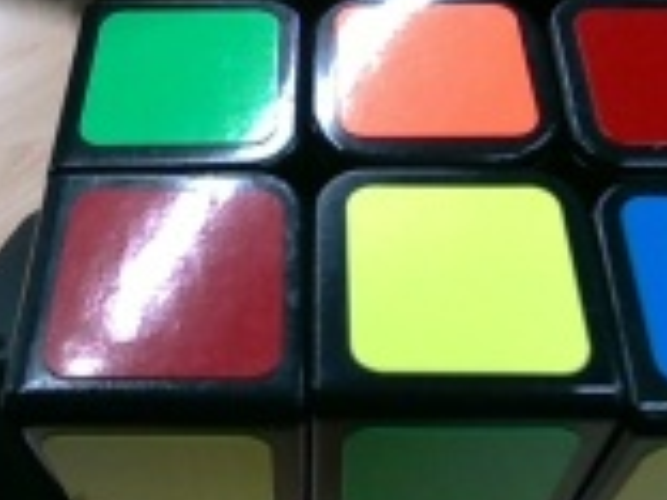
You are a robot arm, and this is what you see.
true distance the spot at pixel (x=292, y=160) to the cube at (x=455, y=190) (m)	0.013
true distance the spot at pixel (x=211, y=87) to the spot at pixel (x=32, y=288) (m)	0.022
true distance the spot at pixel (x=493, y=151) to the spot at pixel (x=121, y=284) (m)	0.030
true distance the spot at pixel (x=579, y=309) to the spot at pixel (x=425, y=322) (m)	0.011
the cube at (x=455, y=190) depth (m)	0.072
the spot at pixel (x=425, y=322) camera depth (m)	0.065
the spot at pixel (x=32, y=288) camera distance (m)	0.066
